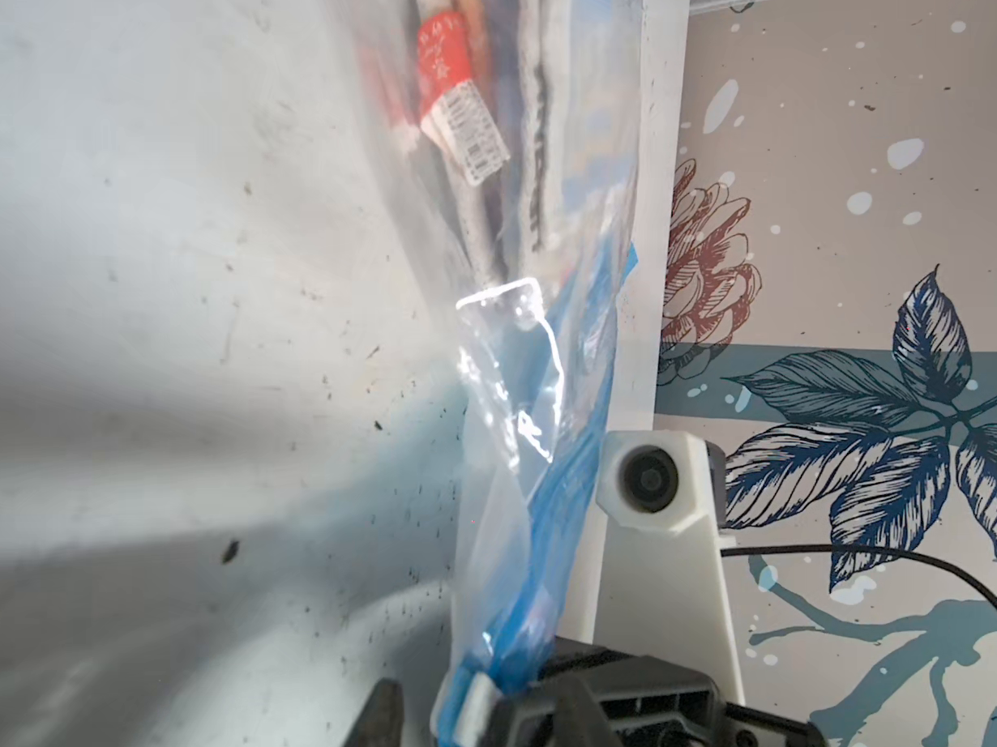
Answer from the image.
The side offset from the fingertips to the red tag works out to 0.8 cm to the left.
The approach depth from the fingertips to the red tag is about 8.1 cm.
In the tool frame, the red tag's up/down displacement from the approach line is 9.9 cm up.
